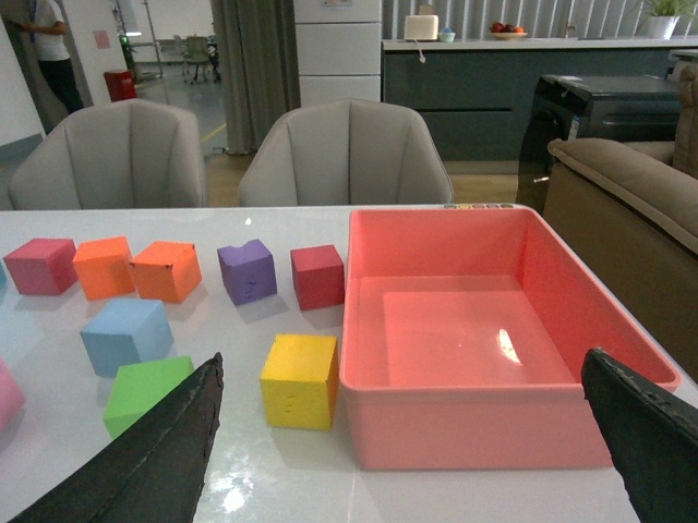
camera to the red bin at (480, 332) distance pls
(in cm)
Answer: I'd say 52.3 cm.
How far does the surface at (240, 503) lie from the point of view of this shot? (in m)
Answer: The camera is 0.347 m from the surface at (240, 503).
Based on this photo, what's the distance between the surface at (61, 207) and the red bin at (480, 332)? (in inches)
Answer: approx 39.8 in
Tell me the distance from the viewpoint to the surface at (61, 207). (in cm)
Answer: 103.0 cm.
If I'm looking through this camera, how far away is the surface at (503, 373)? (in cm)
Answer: About 46.5 cm from the camera.
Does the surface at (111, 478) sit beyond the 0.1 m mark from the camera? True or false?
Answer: false
